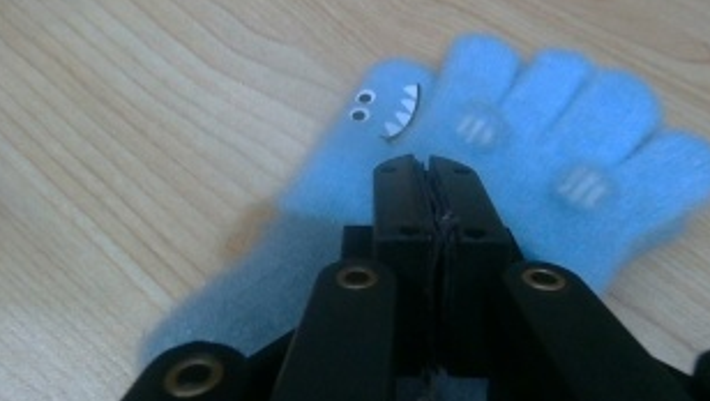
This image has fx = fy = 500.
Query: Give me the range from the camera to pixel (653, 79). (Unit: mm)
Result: It's 156 mm away.
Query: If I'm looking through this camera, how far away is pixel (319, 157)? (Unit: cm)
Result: 12.5 cm, roughly.
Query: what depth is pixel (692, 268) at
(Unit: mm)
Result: Around 129 mm.
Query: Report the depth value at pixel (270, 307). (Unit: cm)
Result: Estimated at 9.8 cm.
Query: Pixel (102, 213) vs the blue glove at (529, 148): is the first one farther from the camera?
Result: Yep.
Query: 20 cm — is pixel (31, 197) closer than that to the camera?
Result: Yep.
